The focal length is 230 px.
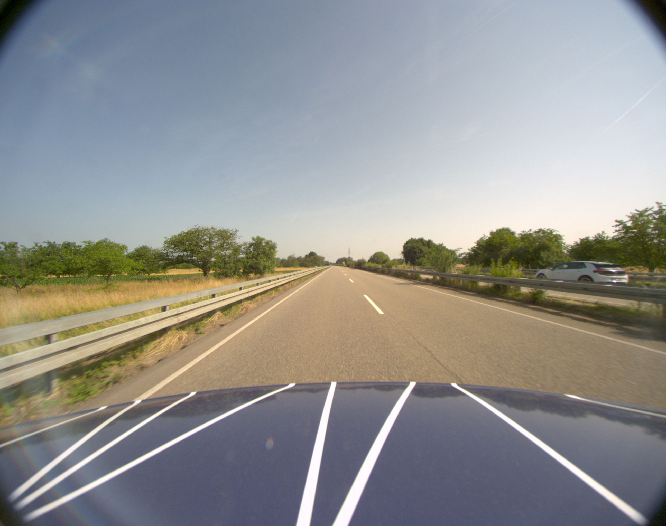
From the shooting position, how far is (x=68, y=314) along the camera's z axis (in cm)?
1022

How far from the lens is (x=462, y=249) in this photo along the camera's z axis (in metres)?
14.5

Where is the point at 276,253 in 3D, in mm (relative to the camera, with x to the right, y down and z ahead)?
(-9387, -1951, 37681)

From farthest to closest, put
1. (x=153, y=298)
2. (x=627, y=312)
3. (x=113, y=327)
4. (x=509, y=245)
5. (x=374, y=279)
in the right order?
(x=509, y=245), (x=374, y=279), (x=153, y=298), (x=627, y=312), (x=113, y=327)

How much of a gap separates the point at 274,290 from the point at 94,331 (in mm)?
9908

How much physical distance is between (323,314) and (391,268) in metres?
22.3

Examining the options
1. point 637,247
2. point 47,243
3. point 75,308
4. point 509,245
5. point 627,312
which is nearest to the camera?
point 627,312

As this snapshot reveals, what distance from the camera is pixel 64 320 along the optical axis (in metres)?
9.54

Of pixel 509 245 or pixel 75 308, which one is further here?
pixel 509 245

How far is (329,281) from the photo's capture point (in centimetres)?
2112

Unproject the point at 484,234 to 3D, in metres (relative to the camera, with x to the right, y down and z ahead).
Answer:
(28.17, -5.75, 43.74)

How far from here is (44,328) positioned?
30.0ft

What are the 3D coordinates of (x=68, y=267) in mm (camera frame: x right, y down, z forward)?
(-24700, 197, 21750)

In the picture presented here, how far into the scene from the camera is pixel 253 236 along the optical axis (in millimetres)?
37131

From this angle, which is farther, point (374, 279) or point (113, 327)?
point (374, 279)

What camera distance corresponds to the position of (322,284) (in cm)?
1855

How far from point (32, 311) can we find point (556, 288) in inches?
734

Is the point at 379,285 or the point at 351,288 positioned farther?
the point at 379,285

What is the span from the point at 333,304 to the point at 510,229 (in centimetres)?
5084

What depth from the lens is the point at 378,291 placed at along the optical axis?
43.4 ft

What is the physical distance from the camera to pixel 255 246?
39.7 m

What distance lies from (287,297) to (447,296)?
25.2 feet

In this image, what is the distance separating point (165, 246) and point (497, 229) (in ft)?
191
